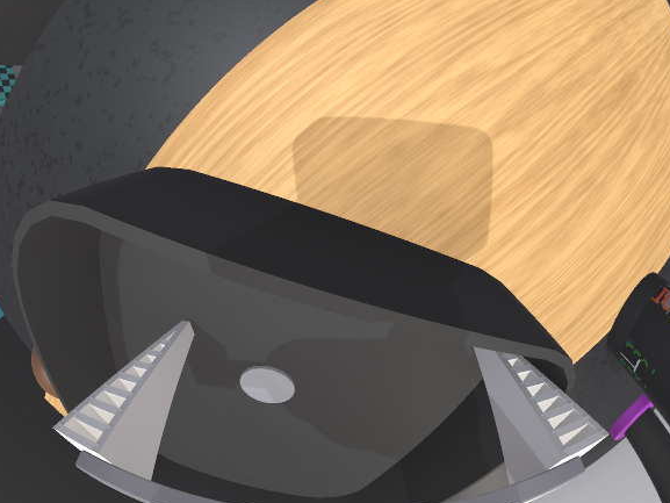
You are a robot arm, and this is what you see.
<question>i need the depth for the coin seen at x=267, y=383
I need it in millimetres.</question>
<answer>Estimated at 107 millimetres.</answer>
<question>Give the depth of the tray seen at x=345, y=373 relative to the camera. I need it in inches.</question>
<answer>I'd say 4.2 inches.</answer>
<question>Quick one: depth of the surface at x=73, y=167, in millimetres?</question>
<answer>Around 75 millimetres.</answer>
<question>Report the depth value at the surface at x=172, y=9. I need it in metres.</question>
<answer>Its depth is about 0.056 metres.</answer>
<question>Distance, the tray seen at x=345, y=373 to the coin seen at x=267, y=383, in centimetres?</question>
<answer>Roughly 3.3 centimetres in a straight line.</answer>
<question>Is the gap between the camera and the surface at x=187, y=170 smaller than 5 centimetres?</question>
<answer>no</answer>
